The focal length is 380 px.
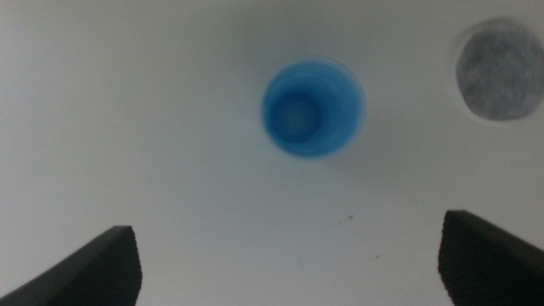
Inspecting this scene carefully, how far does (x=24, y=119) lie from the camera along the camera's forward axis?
31.4 centimetres

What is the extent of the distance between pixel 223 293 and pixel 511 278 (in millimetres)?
276

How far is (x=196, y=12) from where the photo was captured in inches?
12.64

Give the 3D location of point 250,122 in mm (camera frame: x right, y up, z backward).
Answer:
(-22, 27, -324)

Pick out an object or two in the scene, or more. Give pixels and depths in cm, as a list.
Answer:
- cup (312,108): 32.8 cm
- mat (501,70): 33.5 cm

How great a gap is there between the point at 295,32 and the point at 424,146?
148 mm

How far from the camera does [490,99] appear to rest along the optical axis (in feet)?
1.102

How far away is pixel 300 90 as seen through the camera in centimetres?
32.6

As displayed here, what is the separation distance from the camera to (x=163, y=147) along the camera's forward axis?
0.320 metres

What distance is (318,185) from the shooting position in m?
0.330

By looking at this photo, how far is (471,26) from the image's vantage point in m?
0.334

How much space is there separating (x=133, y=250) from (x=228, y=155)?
0.209 metres

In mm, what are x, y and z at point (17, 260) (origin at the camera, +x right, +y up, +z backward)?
(-213, -87, -317)

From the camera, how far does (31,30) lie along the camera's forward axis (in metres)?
0.314

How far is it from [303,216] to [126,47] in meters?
0.204
